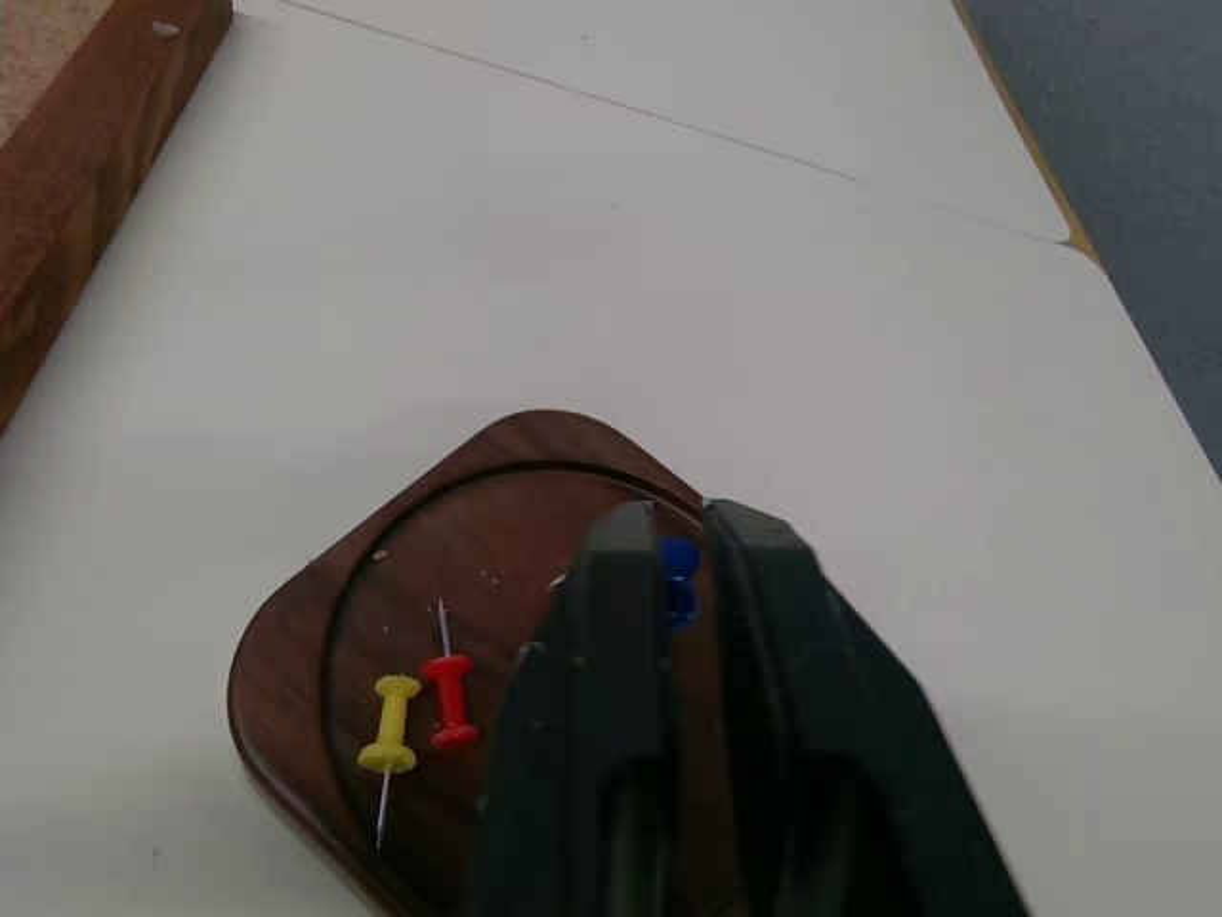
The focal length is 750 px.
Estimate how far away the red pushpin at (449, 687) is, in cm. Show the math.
True size ≈ 2.4 cm
Opposite edges: (442, 600), (454, 747)
Size in pixels = sqrt((454 - 442)^2 + (747 - 600)^2) = 147 px
Distance = focal length * true size / size in pixels = 750 * 2.4 / 147 = 12.2 cm
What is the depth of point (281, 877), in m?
0.111
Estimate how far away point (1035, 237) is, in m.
0.308
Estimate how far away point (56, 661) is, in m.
0.116
